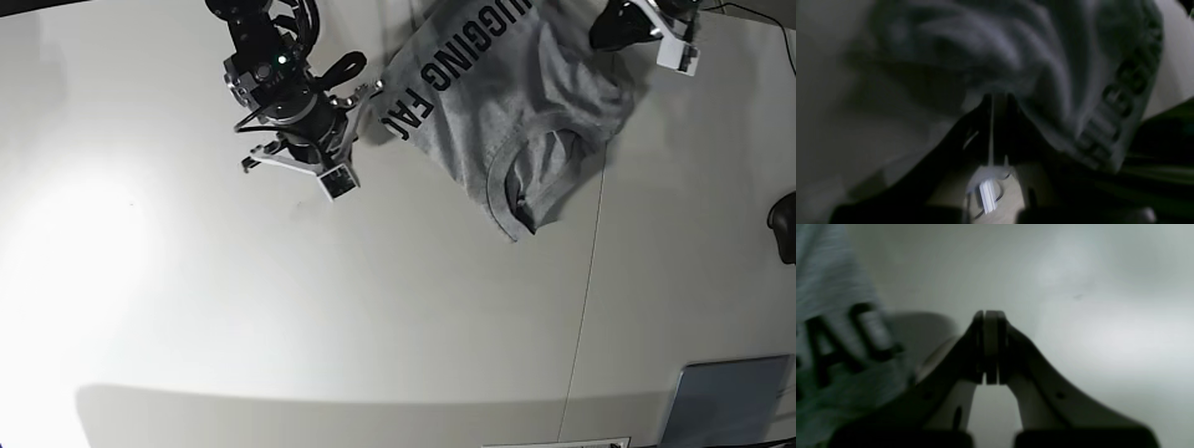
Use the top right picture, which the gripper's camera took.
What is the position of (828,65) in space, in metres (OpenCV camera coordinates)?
(-0.110, -0.031, 0.107)

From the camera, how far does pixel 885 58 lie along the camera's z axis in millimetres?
121

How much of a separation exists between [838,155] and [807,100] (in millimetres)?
39

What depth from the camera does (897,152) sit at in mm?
120

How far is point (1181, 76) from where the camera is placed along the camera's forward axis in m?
0.276

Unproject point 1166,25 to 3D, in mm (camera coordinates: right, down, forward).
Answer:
(261, -138, 256)

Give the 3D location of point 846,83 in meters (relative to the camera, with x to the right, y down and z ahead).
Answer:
(-0.101, -0.021, 0.111)

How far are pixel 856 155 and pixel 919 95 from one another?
0.057 metres

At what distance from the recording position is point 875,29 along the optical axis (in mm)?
119

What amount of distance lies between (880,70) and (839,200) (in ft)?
0.290

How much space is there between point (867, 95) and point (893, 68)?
0.083 ft

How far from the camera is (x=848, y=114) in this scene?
0.111m

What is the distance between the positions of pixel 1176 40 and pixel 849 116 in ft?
1.445

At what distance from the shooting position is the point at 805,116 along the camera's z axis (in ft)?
0.334

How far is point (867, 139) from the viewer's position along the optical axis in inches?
4.49

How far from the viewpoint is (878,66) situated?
11.9 centimetres

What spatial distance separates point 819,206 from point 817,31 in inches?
4.32

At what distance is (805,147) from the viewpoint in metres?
0.101
